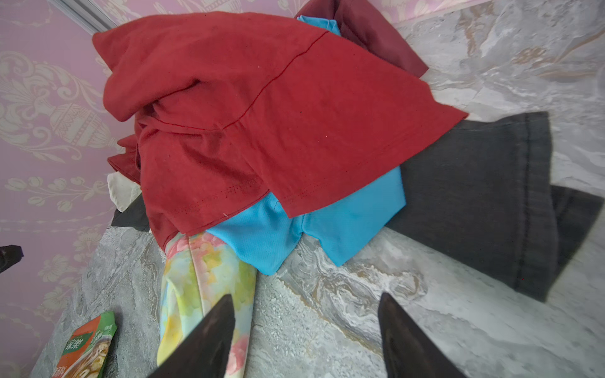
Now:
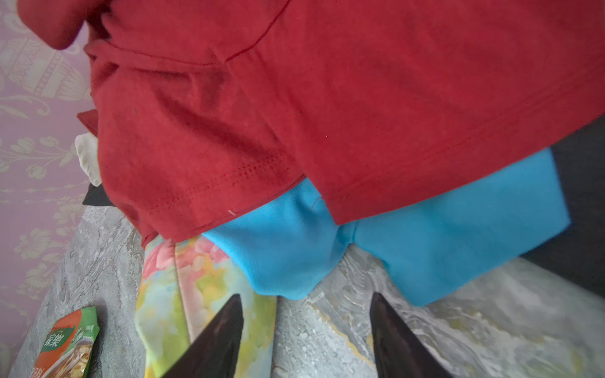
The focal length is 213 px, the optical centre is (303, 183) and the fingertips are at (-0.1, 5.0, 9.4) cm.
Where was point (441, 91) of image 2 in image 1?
[342, 140]
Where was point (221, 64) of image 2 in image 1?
[220, 130]
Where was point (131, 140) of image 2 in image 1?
[165, 173]
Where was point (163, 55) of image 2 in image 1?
[188, 126]
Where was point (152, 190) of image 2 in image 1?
[176, 202]
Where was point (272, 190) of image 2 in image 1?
[250, 199]
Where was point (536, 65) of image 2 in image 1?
[391, 124]
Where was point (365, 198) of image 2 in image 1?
[304, 201]
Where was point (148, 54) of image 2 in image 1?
[179, 125]
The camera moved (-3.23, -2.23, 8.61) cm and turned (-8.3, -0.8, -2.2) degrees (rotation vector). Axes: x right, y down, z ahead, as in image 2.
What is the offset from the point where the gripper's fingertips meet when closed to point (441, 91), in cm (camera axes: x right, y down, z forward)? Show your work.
Same point in image 1: (342, 140)
Lens distortion: small
Without the rotation = (342, 140) rotated by (8.3, 0.8, 2.2) degrees = (349, 108)
Parallax in x = 349 − 441 = -92 px
Pixels from centre = 349 − 303 = 46 px
Depth = (focal length × move right − pixels from centre × move ahead) / parallax = (213 × (-3.23) − 46 × 8.61) / (-92) = (-687.99 − 396.06) / (-92) = -1084.05 / (-92) = 11.8 cm
Right of the camera ≈ 7.7 cm
Down from the camera ≈ -4.8 cm
From the fingertips = (right, down, depth) − fingertips = (7.7, -4.8, 11.8) − (-0.1, 5.0, 9.4) = (7.8, -9.8, 2.4) cm
If I closed now, would that point be between the fingertips? no
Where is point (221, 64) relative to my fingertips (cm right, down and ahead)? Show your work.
Same point in image 1: (220, 130)
Lens distortion: small, but non-square pixels can throw off triangulation
Depth ≈ 11.2 cm
Right of the camera ≈ -4.3 cm
Down from the camera ≈ -5.9 cm
From the fingertips = (right, down, depth) − fingertips = (-4.3, -5.9, 11.2) − (-0.1, 5.0, 9.4) = (-4.2, -10.9, 1.8) cm
If I closed now, would that point be between the fingertips? no
